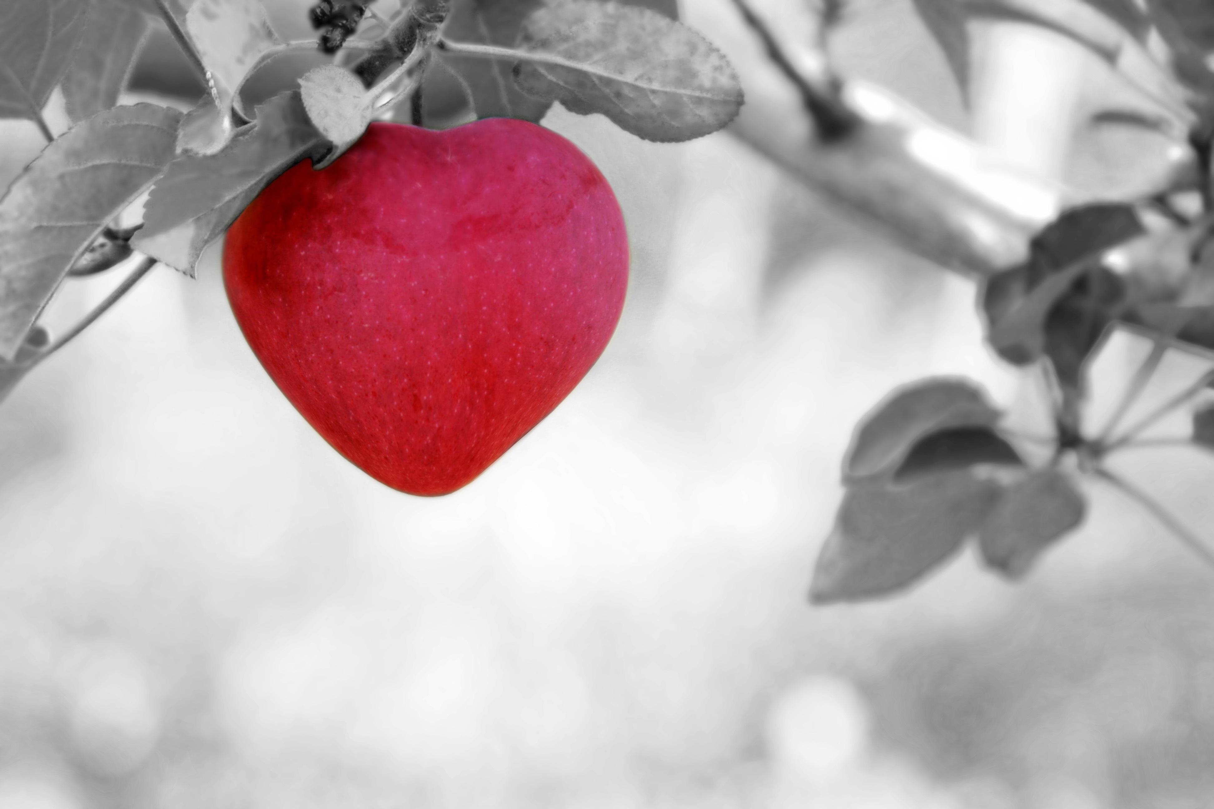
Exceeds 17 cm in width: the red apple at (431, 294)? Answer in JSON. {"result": false}
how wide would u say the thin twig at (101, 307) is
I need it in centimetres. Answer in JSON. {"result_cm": 0.2}
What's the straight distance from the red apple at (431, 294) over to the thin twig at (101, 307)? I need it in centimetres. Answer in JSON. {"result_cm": 6.9}
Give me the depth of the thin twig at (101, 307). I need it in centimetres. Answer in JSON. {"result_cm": 32.0}
